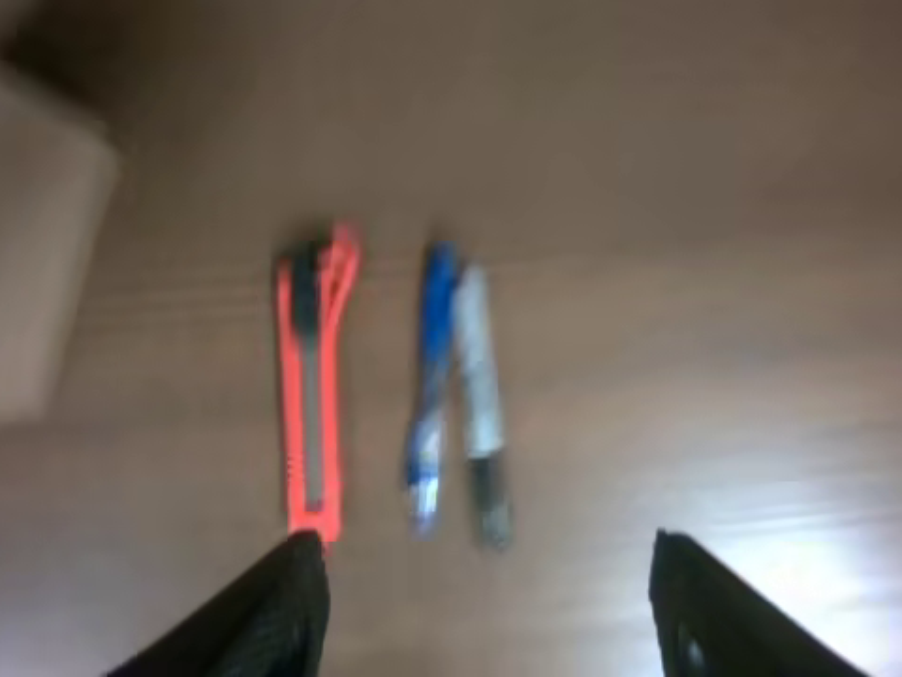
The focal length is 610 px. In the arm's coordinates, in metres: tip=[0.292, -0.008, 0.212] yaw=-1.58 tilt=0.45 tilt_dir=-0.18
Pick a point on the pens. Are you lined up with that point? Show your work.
Pens: at (480, 386)
Where the gripper would land: (459, 412)
Error right in the picture ≈ 0.011 m
Error up in the picture ≈ 0.013 m
Picture right, in the arm's axes = (cos(yaw), sin(yaw)) = (cos(-1.58), sin(-1.58)) = (-0.009, -1.000)
Picture up, in the arm's axes = (-sin(yaw), cos(yaw)) = (1.000, -0.009)
Move = error right × picture right + error up × picture up = 0.011 × (-0.009, -1.000) + 0.013 × (1.000, -0.009) = (0.013, -0.011) m
Target = tip + move = (0.292, -0.008) + (0.013, -0.011) = (0.305, -0.019) m
Length of the move = √(0.013² + (-0.011)²) = 0.017 m
Lined up (within 0.02 m)? 0.017 < 0.02, so yes
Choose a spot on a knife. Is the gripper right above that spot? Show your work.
Knife: at (311, 407)
Where the gripper would land: (459, 412)
Error right in the picture ≈ -0.074 m
Error up in the picture ≈ 0.003 m
Picture right, in the arm's axes = (cos(yaw), sin(yaw)) = (cos(-1.58), sin(-1.58)) = (-0.009, -1.000)
Picture up, in the arm's axes = (-sin(yaw), cos(yaw)) = (1.000, -0.009)
Move = error right × picture right + error up × picture up = -0.074 × (-0.009, -1.000) + 0.003 × (1.000, -0.009) = (0.004, 0.074) m
Target = tip + move = (0.292, -0.008) + (0.004, 0.074) = (0.296, 0.066) m
Length of the move = √(0.004² + 0.074²) = 0.074 m
Lined up (within 0.02 m)? 0.074 ≥ 0.02, so no
